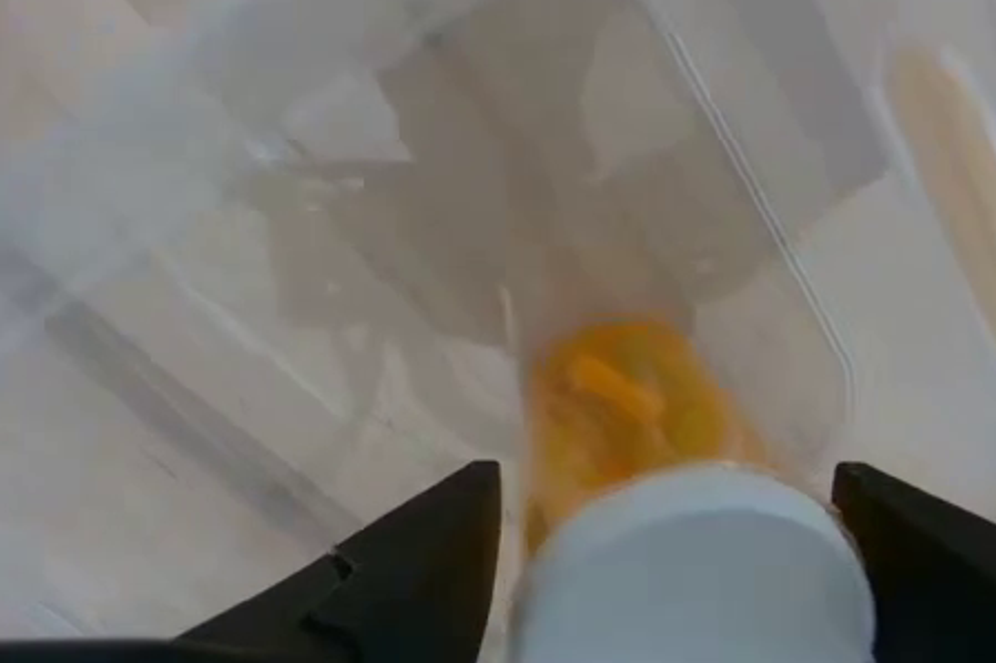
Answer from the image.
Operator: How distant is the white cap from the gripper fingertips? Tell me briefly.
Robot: Close to 3.0 cm.
